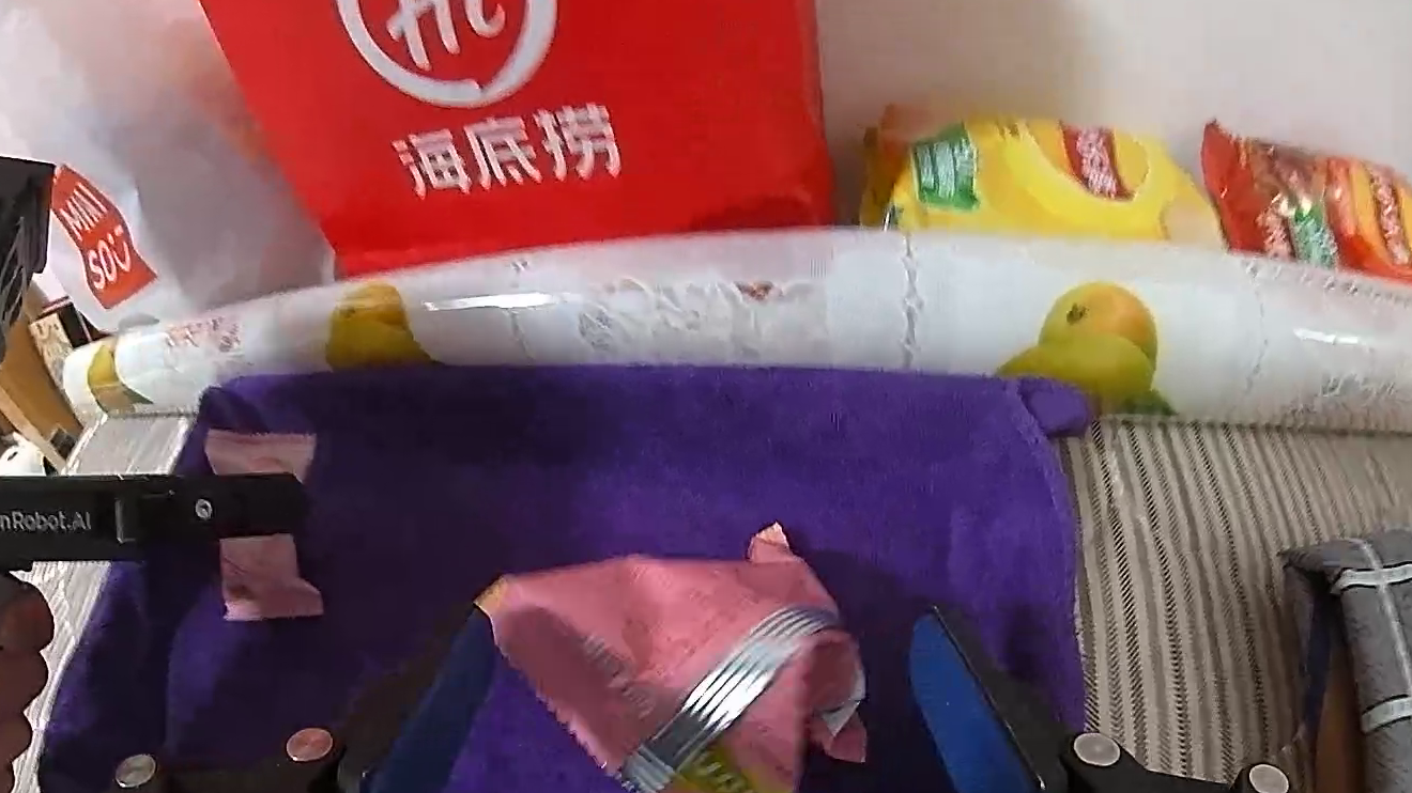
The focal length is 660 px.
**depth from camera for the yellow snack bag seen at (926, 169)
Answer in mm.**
approximately 236 mm

